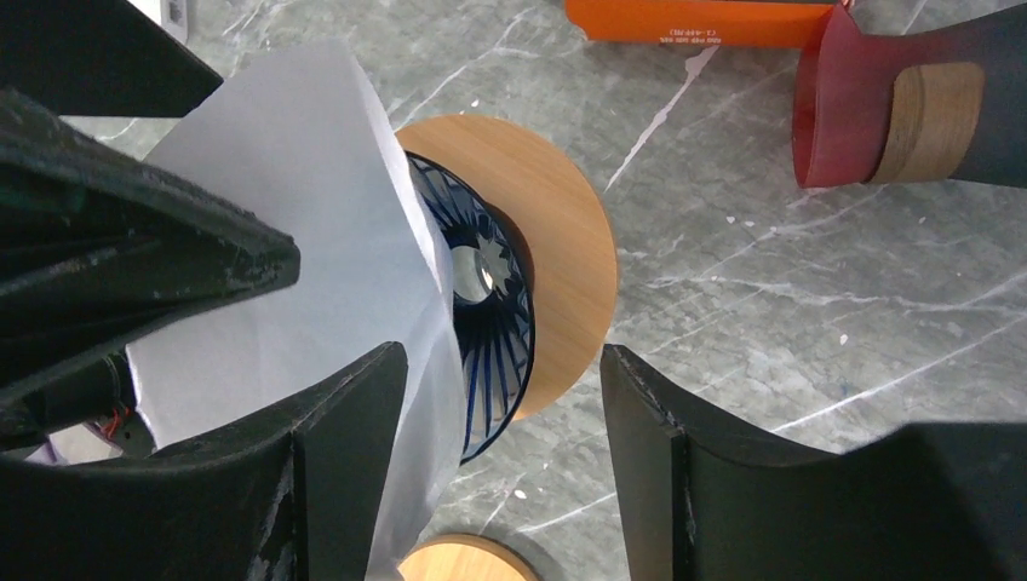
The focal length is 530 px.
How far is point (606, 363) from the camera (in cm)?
13.2
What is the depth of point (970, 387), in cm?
28.6
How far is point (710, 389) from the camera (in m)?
0.322
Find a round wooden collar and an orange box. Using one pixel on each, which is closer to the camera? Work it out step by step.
Round wooden collar: pixel (515, 168), depth ≈ 19.2 cm
Orange box: pixel (790, 30), depth ≈ 25.8 cm
Depths: 19.2 < 25.8
Answer: round wooden collar
